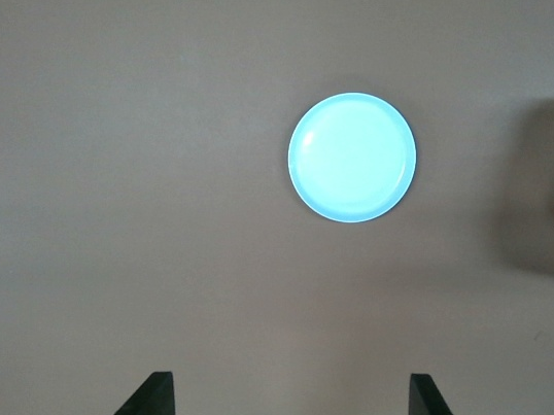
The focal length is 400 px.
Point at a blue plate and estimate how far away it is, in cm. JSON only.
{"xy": [352, 147], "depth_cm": 59.0}
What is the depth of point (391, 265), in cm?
63.1
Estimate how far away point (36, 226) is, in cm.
65.6
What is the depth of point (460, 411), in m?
0.676
